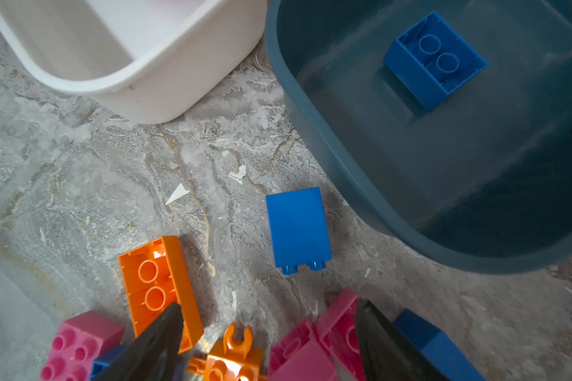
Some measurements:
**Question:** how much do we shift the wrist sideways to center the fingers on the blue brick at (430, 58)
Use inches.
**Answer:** 4 inches to the right

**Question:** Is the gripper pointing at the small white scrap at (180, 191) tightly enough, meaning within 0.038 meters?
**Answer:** no

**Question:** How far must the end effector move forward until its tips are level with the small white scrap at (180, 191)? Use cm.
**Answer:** 9 centimeters

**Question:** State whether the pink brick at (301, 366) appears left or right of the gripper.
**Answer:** right

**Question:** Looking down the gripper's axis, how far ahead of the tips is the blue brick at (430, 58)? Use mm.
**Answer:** 100 millimeters

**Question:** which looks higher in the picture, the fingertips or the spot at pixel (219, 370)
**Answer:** the fingertips

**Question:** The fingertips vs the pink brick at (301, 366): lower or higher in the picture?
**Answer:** higher

